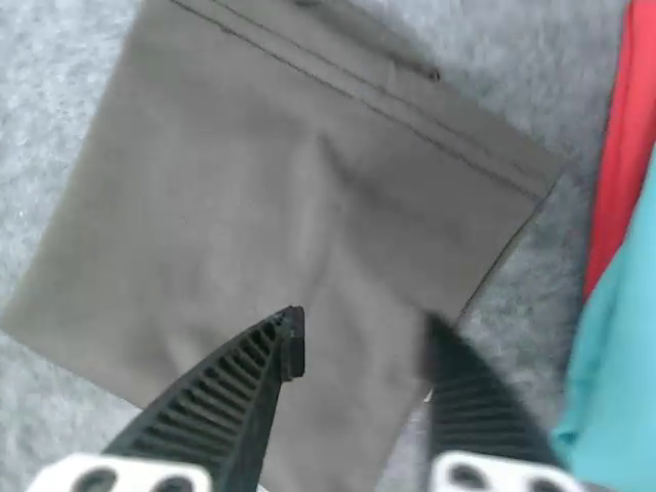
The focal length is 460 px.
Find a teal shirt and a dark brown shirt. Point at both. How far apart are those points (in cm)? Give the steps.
Teal shirt: at (615, 401), depth ≈ 14.3 cm
Dark brown shirt: at (257, 205), depth ≈ 19.5 cm
Gap across the image ≈ 13.6 cm
Depth gap = 19.5 − 14.3 = 5.2 cm
Distance = √(gap across the image² + depth gap²) = √(13.6² + 5.2²) = 14.6 cm
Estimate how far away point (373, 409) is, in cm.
19.6
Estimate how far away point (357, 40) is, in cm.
18.6
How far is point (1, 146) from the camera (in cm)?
20.4
